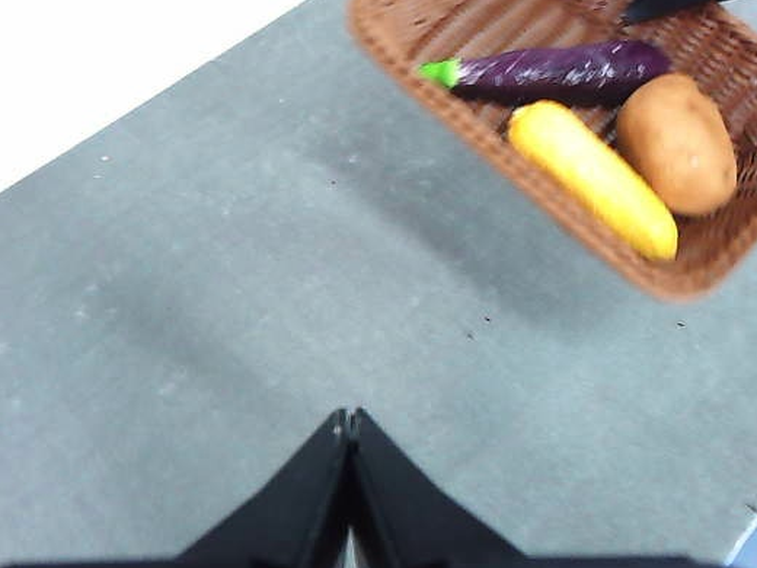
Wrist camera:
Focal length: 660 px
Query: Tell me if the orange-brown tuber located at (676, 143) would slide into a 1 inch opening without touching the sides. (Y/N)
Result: N
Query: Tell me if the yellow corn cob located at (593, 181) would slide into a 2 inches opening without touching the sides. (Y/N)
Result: Y
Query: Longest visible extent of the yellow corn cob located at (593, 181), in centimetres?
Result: Somewhere around 13.3 centimetres.
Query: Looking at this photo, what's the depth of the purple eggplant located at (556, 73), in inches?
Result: I'd estimate 18.3 inches.
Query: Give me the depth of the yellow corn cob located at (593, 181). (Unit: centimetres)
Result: It's about 42.4 centimetres away.
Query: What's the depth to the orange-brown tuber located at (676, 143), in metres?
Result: Depth: 0.425 metres.
